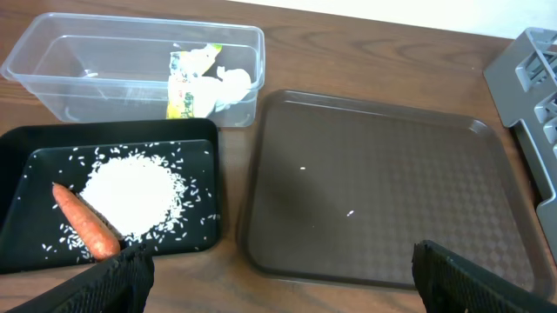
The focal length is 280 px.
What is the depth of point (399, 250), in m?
0.369
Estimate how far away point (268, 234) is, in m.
0.362
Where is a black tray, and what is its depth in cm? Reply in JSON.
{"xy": [37, 147], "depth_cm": 38.5}
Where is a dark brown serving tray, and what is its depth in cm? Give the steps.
Pixel: (403, 165)
Opposite edges: (251, 179), (530, 218)
Size in the image = √((530 - 251)² + (218 - 179)²) = 282 px
Actual size ≈ 40.9 cm
Depth = focal length × actual size / size in the image = 280 × 40.9 / 282 = 40.6 cm
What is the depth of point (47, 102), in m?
0.379
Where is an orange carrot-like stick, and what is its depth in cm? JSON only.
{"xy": [99, 239], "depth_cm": 31.2}
